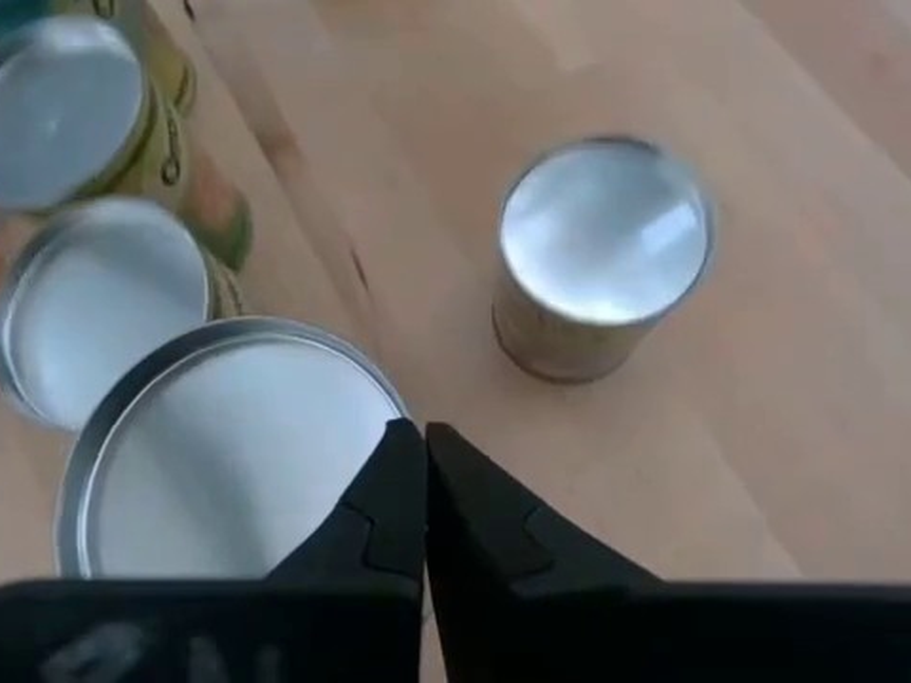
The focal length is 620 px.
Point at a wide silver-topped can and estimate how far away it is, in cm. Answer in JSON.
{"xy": [606, 226], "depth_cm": 20.2}
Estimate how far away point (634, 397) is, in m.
0.275
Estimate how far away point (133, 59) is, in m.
0.197
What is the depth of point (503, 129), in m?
0.323
